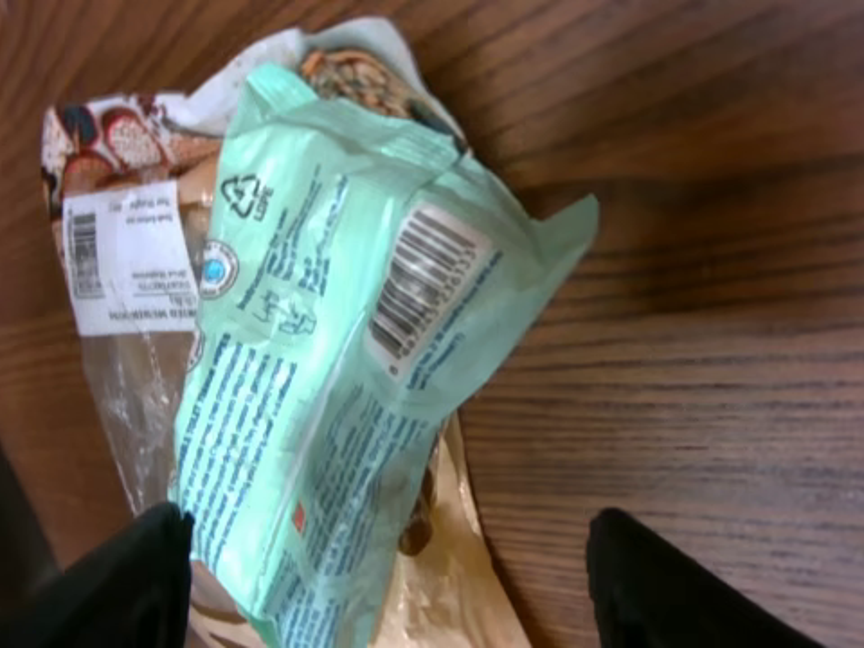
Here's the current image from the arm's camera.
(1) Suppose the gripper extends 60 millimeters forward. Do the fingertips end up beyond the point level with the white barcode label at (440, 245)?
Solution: yes
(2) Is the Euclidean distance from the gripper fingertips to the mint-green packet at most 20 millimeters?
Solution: no
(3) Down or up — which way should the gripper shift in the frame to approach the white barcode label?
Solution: up
